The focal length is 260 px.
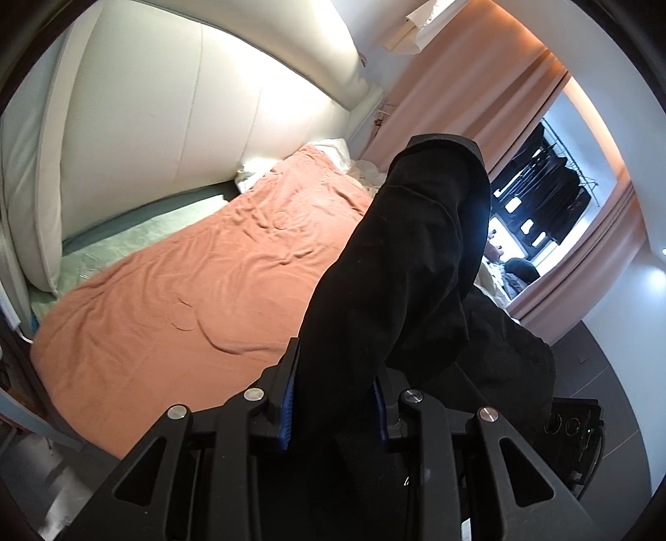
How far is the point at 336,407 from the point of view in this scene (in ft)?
0.281

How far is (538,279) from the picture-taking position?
4.805ft

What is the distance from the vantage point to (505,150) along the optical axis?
1.137 meters

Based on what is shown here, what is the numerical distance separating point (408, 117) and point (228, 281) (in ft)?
4.781

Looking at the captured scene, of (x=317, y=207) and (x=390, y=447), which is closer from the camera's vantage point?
(x=390, y=447)

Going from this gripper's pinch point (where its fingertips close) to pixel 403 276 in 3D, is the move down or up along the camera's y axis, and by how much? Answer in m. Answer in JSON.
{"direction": "up", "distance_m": 0.037}

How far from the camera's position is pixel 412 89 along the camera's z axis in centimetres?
117.3

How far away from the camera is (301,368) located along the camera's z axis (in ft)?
0.307

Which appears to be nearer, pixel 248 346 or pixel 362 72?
pixel 248 346

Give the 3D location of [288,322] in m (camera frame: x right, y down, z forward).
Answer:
(-0.077, 0.075, 0.472)

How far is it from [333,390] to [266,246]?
0.512 m

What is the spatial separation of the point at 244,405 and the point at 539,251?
307.2cm

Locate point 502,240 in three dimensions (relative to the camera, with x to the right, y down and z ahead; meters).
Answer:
(1.788, -0.430, 2.204)

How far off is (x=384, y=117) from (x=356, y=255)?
1.617 meters

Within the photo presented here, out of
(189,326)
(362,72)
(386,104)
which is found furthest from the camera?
(386,104)

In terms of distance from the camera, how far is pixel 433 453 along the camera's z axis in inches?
2.02

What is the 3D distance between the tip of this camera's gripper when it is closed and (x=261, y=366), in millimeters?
279

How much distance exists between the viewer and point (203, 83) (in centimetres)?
30.6

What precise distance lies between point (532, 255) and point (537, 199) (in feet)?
2.570

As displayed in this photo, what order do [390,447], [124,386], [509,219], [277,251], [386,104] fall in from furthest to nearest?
1. [509,219]
2. [386,104]
3. [277,251]
4. [124,386]
5. [390,447]

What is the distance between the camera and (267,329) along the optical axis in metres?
0.426

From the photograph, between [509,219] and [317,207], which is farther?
[509,219]

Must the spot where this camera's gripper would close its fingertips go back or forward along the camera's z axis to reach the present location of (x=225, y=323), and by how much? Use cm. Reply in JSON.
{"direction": "forward", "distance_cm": 24.6}

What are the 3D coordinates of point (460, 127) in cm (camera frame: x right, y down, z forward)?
(78.6, -93.1, 120.0)

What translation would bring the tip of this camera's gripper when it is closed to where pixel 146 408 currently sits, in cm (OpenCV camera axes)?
(-21.2, 11.2, 8.4)

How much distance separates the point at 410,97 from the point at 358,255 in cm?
162.5

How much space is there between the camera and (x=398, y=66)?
1.096 m
